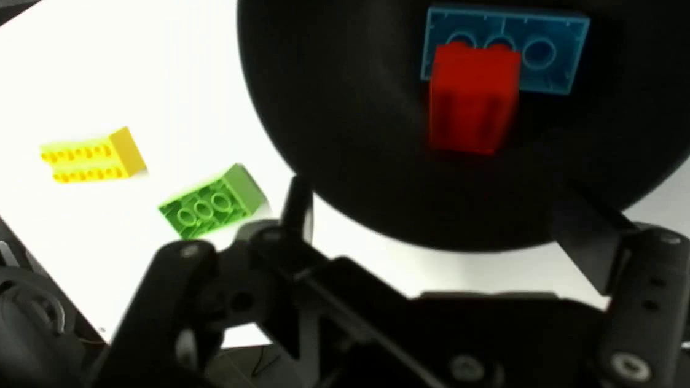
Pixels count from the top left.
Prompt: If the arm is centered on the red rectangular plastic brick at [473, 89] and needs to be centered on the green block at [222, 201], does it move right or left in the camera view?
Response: left

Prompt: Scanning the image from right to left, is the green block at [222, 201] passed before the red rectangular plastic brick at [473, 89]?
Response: no

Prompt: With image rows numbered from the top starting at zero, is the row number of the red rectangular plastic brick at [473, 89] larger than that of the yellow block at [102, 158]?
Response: no

